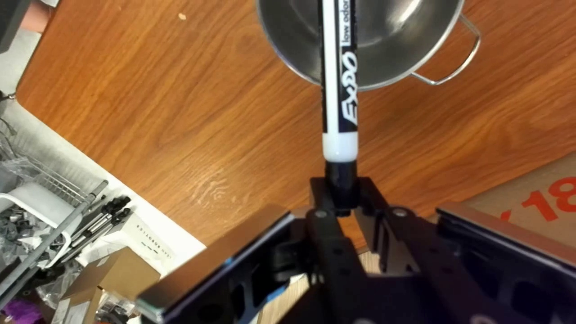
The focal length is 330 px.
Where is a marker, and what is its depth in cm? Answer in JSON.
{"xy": [340, 167], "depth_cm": 15.3}
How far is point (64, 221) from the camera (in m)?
1.25
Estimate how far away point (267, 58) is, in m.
0.24
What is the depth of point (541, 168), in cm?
24.8
